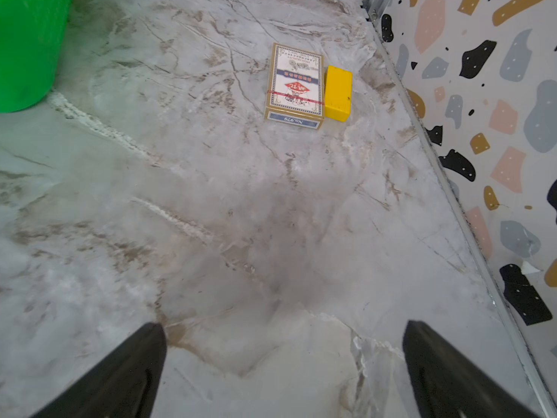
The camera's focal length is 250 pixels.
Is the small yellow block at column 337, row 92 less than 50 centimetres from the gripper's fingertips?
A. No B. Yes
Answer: B
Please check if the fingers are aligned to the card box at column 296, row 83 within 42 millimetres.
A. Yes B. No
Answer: B
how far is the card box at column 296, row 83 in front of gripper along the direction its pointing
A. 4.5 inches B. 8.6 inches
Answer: B
